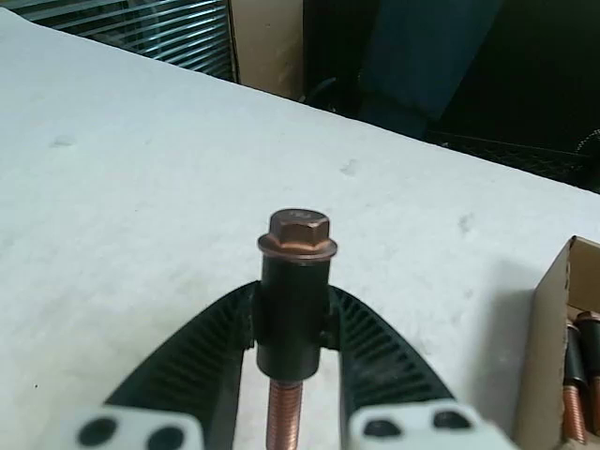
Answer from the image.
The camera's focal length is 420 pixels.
Operator: the depth at the surface at 429,273?
Robot: about 10.8 in
Operator: The surface at 59,233 or the surface at 132,423: which one is nearer the camera?
Robot: the surface at 132,423
Operator: How far back from the lens is the surface at 51,267?
Robot: about 10.0 in
Operator: For my depth test, please say which of the surface at 209,364 and the surface at 23,337 is the farther object.
Robot: the surface at 23,337
Operator: For this image, determine the depth of the surface at 511,425.
Robot: about 7.8 in
